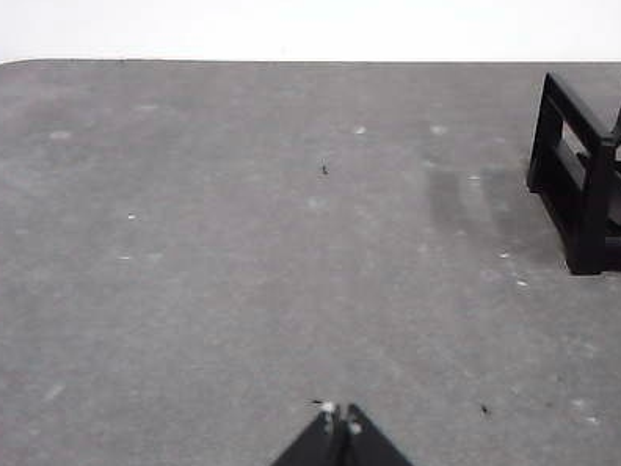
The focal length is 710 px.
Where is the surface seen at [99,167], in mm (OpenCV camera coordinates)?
(-154, -48, 534)

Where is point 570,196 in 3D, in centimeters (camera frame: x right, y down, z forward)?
(15.7, -2.2, 42.8)

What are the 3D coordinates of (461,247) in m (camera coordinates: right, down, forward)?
(0.091, 0.008, 0.426)

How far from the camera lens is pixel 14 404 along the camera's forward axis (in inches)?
12.18

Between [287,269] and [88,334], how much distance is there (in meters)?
0.113

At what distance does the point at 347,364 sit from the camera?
329mm

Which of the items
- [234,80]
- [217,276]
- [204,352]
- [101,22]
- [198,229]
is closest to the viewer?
[204,352]

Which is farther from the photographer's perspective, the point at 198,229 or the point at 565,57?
the point at 565,57

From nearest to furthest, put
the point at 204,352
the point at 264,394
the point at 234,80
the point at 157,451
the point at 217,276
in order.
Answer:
the point at 157,451, the point at 264,394, the point at 204,352, the point at 217,276, the point at 234,80

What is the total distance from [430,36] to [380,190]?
33.7 centimetres

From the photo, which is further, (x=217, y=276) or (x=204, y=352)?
(x=217, y=276)

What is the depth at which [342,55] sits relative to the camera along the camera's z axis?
78.3 centimetres

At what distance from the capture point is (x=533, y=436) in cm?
28.5

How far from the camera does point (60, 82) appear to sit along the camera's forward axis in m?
0.714

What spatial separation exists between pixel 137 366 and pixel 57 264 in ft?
0.372

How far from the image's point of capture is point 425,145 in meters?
0.571

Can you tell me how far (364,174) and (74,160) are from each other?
0.707 ft

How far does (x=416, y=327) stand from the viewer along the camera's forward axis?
0.354 metres

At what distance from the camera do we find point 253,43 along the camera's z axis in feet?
2.549

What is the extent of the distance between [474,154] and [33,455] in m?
0.391

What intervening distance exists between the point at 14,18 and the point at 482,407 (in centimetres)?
66.4

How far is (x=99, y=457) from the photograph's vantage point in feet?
0.919

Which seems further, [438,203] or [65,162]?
[65,162]
